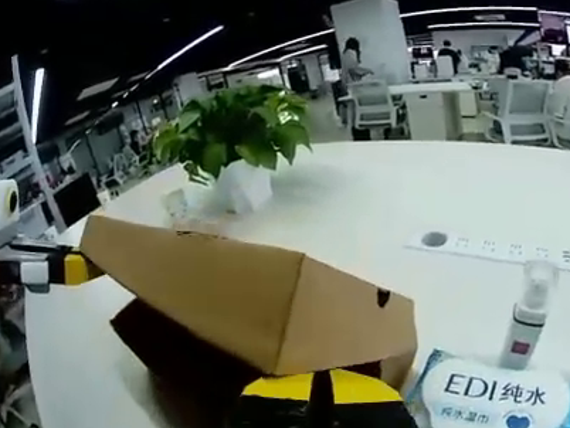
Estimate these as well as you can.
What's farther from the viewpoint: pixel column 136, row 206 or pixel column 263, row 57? pixel column 263, row 57
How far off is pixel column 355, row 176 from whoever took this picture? 0.747 meters
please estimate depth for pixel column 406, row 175 0.671 meters
